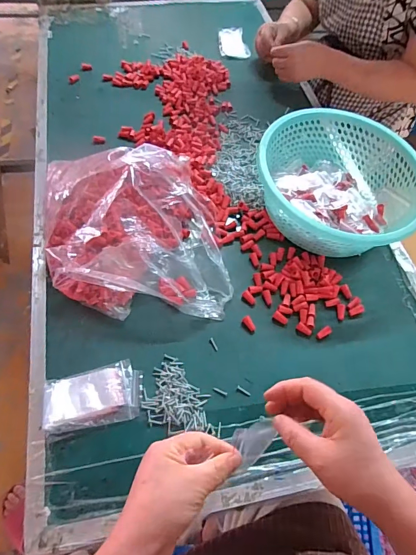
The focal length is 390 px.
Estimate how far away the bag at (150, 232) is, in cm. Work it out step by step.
Edges: (45, 251), (220, 251)
Real size ≈ 27.1 cm
Apparent size = 220 − 45 = 175 px
Distance from the camera = focal length × real size / apparent size = 390 × 27.1 / 175 = 60.4 cm
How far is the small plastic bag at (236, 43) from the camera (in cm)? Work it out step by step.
Edges: (219, 50), (249, 50)
Real size ≈ 7.6 cm
Apparent size = 249 − 219 = 30 px
Distance from the camera = focal length × real size / apparent size = 390 × 7.6 / 30 = 98.8 cm
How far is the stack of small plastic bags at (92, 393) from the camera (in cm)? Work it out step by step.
Edges: (43, 407), (140, 387)
Real size ≈ 12.7 cm
Apparent size = √((140 − 43)² + (407 − 387)²) = 99 px
Distance from the camera = focal length × real size / apparent size = 390 × 12.7 / 99 = 50.0 cm
